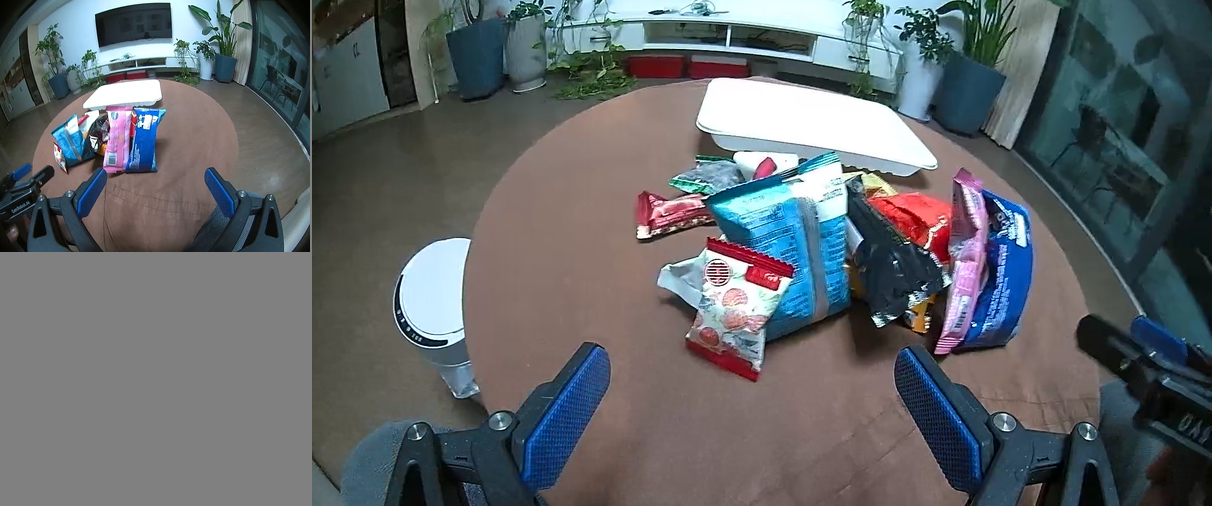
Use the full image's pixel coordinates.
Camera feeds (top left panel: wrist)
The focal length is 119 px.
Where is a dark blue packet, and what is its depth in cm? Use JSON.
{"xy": [144, 141], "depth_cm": 17.9}
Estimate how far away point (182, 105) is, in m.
0.349
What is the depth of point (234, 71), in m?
1.673
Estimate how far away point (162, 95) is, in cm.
40.6
